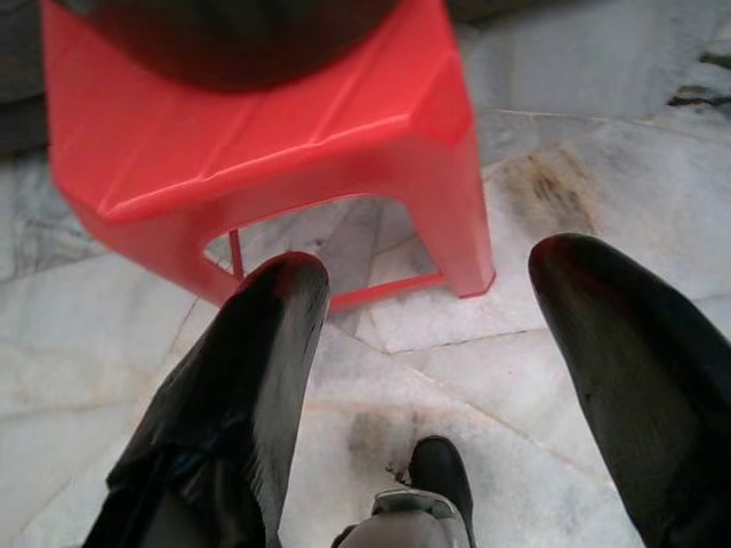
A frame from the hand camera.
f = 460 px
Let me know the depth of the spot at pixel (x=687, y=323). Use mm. 65mm
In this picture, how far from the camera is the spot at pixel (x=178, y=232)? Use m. 0.275m
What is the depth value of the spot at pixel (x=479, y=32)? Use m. 0.749m
